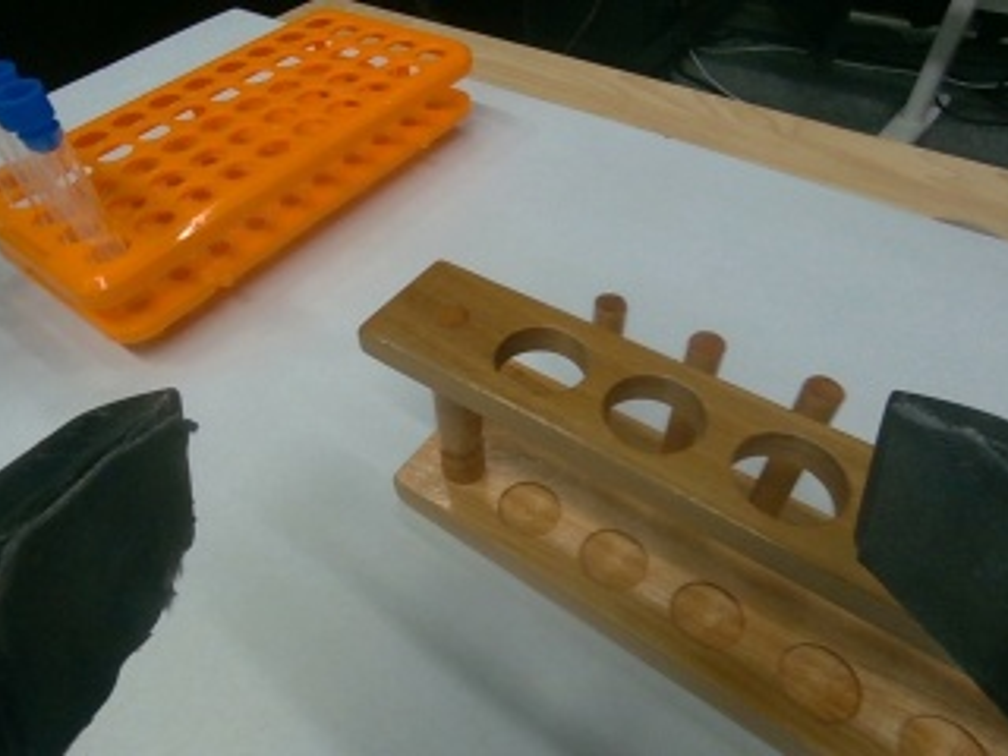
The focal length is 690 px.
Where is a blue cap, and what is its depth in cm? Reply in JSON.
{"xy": [20, 105], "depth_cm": 22.0}
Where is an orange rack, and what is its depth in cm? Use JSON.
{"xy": [244, 149], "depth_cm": 31.9}
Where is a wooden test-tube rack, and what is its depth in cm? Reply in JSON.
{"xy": [757, 622], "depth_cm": 18.9}
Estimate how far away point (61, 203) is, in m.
0.253
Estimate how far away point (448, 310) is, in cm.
17.9
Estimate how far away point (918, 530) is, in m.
0.077
